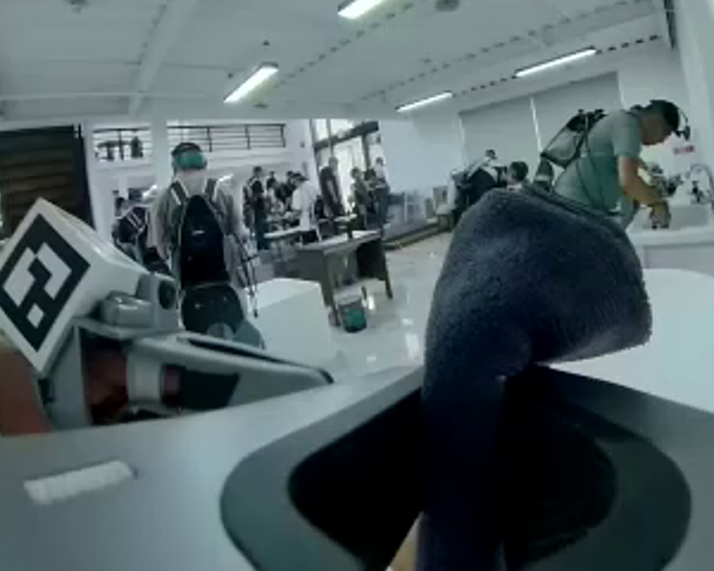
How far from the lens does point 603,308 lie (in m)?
0.078

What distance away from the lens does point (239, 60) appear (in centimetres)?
371.5

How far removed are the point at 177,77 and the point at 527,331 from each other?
4963 millimetres

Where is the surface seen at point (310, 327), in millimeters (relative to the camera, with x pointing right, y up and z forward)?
(-359, -322, 2932)

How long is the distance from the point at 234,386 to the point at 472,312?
0.478 ft

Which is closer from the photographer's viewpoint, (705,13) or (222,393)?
(222,393)

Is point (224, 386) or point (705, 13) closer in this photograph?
point (224, 386)

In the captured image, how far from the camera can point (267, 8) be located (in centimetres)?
263.7

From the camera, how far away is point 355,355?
301.6 cm

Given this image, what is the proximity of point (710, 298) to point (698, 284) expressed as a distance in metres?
0.090

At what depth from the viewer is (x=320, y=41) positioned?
345.2cm

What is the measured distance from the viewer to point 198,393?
0.188 meters

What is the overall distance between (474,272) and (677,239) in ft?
5.572

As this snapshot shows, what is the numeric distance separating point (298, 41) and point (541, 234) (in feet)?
14.034

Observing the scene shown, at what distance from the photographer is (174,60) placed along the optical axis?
342.4 centimetres

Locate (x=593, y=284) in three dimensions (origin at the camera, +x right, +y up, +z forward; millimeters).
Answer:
(58, -2, 78)

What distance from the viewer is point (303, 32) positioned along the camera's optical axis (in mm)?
3195

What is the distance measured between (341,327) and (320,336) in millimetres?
638

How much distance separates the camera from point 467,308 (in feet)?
0.282

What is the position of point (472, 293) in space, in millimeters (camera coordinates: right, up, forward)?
(28, -3, 86)
